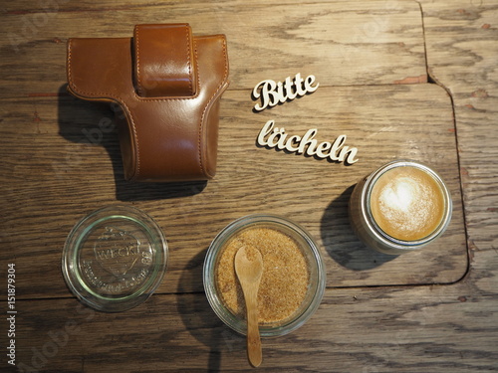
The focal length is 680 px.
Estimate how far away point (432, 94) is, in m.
0.571
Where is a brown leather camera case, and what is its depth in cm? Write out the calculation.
Pixel: (156, 95)
Edge pixels: (113, 38), (214, 173)
Size in the image = √((214 - 113)² + (173 - 38)²) = 169 px
Real size ≈ 13.0 cm
Distance from the camera = focal length × real size / size in the image = 680 × 13.0 / 169 = 52.3 cm
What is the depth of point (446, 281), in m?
0.561
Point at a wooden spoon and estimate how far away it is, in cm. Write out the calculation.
Pixel: (251, 296)
Edge pixels: (247, 246), (255, 367)
Size in the image = √((255 - 247)² + (367 - 246)²) = 121 px
Real size ≈ 9.3 cm
Distance from the camera = focal length × real size / size in the image = 680 × 9.3 / 121 = 52.3 cm
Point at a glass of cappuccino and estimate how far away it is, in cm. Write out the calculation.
Pixel: (400, 207)
Edge pixels: (351, 223), (448, 192)
Size in the image = √((448 - 351)² + (223 - 192)²) = 102 px
Real size ≈ 7.9 cm
Distance from the camera = focal length × real size / size in the image = 680 × 7.9 / 102 = 52.7 cm
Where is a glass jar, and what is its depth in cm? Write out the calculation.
Pixel: (306, 253)
Edge pixels: (207, 251), (323, 294)
Size in the image = √((323 - 207)² + (294 - 251)²) = 124 px
Real size ≈ 9.6 cm
Distance from the camera = focal length × real size / size in the image = 680 × 9.6 / 124 = 52.6 cm
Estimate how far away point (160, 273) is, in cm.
55.6
